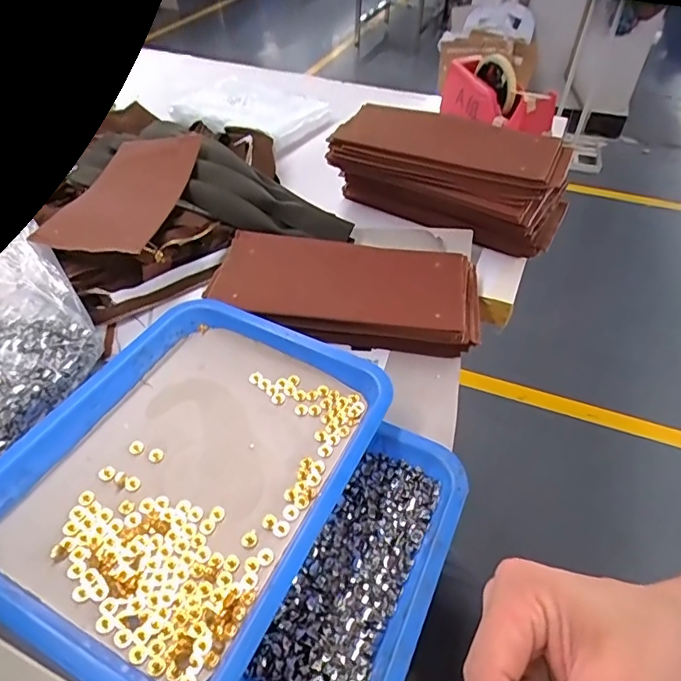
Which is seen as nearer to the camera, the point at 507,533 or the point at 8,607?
the point at 8,607

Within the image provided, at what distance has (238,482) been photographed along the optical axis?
391mm

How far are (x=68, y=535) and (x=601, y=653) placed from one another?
12.72 inches

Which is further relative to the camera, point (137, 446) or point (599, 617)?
point (137, 446)

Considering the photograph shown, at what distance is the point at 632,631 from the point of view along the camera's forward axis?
0.219m

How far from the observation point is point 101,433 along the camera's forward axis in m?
0.408

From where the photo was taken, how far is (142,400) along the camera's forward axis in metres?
0.436

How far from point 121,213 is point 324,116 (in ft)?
1.390

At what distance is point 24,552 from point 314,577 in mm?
194

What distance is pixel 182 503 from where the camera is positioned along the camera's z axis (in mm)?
377

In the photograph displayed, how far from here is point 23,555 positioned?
0.342 meters

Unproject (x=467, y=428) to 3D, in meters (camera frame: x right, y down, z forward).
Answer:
(0.331, 0.231, 1.369)

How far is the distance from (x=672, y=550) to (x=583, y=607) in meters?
1.340

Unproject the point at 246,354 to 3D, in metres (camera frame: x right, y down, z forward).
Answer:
(-0.085, 0.013, 0.471)

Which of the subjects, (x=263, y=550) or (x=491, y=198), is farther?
(x=491, y=198)

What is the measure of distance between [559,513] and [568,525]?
3.6 centimetres

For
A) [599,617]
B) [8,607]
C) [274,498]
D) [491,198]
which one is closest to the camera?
[599,617]

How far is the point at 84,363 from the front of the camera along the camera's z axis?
465mm

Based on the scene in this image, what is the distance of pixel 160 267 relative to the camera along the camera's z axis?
55.9 centimetres

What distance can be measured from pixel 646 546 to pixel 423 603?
1233mm

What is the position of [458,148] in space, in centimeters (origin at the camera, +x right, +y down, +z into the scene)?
(14.6, -23.9, 64.9)

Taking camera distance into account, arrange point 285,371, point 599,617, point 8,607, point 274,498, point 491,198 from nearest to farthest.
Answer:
point 599,617 < point 8,607 < point 274,498 < point 285,371 < point 491,198

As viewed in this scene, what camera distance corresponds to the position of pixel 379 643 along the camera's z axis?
342 mm
